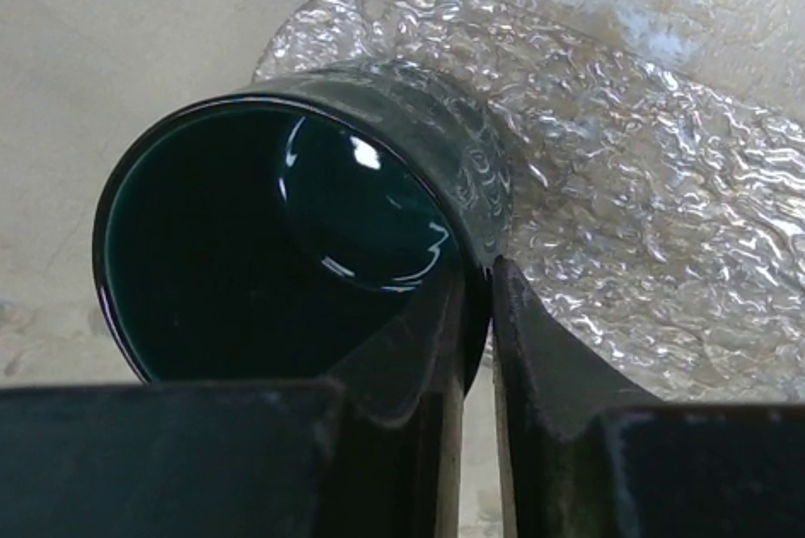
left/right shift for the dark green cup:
left: 60 mm
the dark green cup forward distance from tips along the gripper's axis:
39 mm
